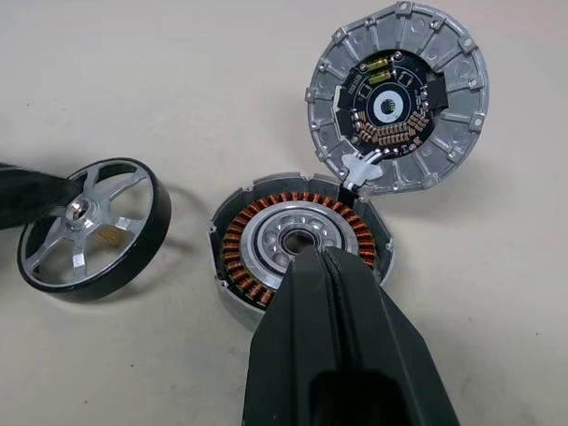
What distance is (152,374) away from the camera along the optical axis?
0.160m

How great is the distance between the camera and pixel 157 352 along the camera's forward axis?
16.7 cm

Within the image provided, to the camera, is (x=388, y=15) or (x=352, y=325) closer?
(x=352, y=325)

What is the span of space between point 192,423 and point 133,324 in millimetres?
55

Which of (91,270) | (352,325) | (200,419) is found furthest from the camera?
(91,270)

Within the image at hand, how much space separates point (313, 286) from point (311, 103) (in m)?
0.154

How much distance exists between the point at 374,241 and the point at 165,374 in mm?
116

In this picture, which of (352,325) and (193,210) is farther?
(193,210)

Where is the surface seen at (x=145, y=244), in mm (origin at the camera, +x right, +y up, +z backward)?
(-65, -15, -173)

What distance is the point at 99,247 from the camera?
0.677 ft

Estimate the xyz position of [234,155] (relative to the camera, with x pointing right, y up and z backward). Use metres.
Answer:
(-0.034, 0.040, -0.257)

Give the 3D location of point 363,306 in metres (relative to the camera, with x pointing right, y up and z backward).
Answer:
(0.014, -0.017, -0.067)

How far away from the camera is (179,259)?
0.665ft

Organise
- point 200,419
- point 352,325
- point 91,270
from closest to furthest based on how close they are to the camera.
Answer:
point 352,325 → point 200,419 → point 91,270

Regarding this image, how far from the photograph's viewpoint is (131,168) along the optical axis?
20.6 centimetres

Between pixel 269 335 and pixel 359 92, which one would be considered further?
pixel 359 92

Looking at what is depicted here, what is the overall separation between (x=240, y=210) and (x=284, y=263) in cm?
4.3

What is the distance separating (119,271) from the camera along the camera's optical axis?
16.8 centimetres

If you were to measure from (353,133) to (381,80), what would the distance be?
30 millimetres

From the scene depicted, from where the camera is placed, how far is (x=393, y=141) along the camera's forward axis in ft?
0.612

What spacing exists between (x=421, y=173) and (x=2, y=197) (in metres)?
0.195

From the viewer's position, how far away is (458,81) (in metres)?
0.162

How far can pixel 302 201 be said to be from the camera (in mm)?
201
